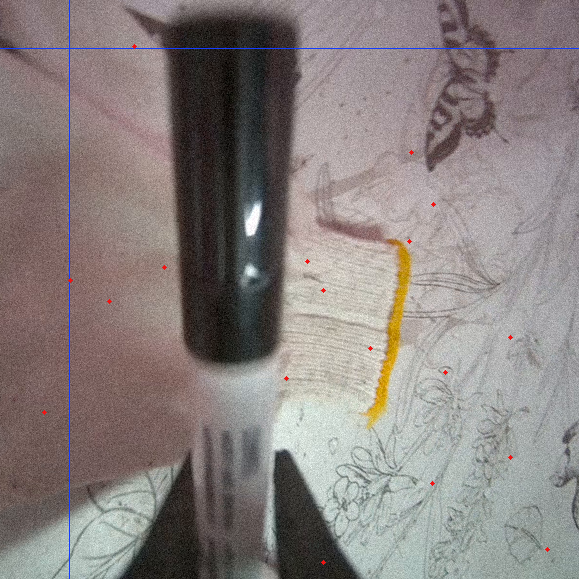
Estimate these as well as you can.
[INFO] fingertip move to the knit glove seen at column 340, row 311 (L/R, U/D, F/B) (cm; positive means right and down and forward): +3.8, -2.3, +4.4
